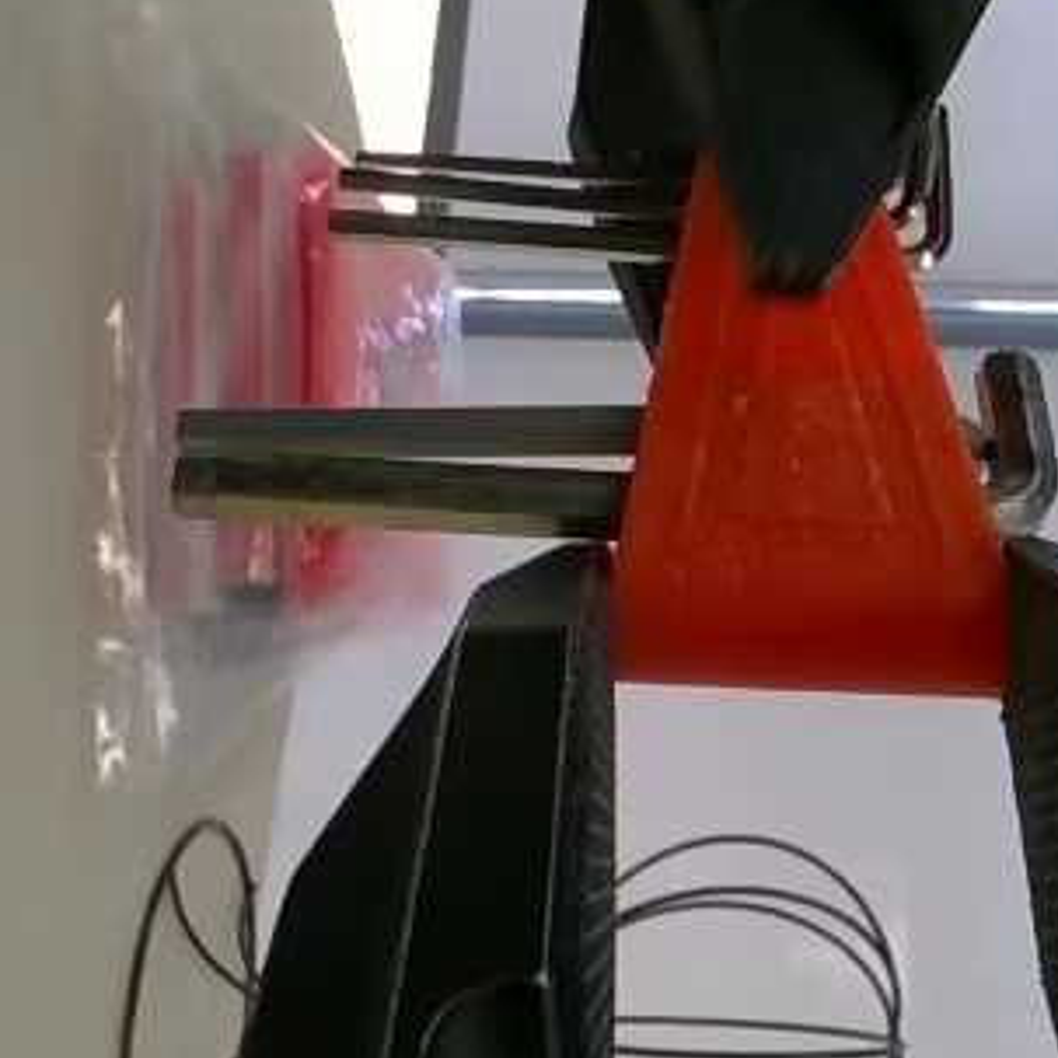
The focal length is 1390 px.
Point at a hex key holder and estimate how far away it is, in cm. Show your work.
Location: (815, 497)
Opposite edges: (645, 427), (970, 440)
Apparent span = √((970 − 645)² + (440 − 427)²) = 325 px
Physical span ≈ 2.3 cm
Distance = focal length × physical span / apparent span = 1390 × 2.3 / 325 = 9.8 cm
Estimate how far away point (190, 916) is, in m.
0.48
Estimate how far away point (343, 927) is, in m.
0.06
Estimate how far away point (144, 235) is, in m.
0.42
